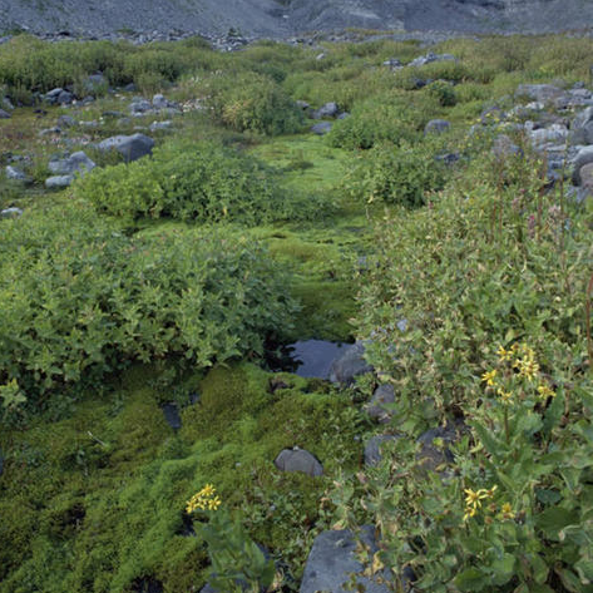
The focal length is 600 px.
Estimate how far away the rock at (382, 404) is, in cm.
423.4
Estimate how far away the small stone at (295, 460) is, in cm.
387.1
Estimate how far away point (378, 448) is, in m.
3.82
